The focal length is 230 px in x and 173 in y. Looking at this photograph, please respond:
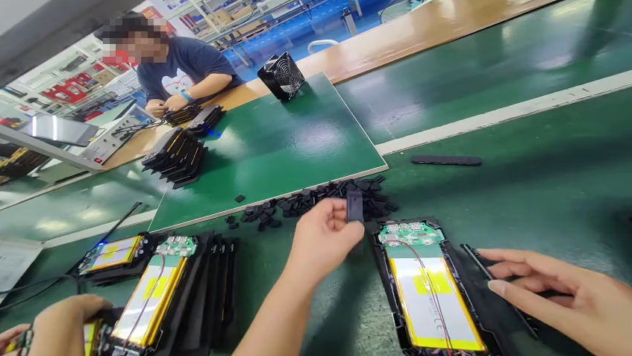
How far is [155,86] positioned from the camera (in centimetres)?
113.0

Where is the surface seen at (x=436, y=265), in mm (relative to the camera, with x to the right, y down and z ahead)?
(139, 131, 318)

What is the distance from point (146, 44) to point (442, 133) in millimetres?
1475

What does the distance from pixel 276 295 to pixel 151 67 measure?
1.476 m

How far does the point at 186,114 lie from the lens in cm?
101.5

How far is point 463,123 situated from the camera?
46.5 cm

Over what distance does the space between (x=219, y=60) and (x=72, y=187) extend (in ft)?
4.139

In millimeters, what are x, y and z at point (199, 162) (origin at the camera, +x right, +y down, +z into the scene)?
(-371, -65, 717)

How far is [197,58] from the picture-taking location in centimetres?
96.5

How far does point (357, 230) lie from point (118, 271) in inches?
20.89

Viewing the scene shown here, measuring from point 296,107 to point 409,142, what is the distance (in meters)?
0.466

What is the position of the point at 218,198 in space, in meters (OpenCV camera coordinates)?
(-0.271, 0.073, 0.650)

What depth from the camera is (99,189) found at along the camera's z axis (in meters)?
1.134

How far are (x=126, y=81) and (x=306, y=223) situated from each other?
450.1 cm

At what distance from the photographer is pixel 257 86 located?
1238 mm

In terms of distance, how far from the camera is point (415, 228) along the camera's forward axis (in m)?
0.352

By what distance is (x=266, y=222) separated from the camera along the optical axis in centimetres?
49.6

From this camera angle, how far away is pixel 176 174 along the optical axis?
2.100 ft
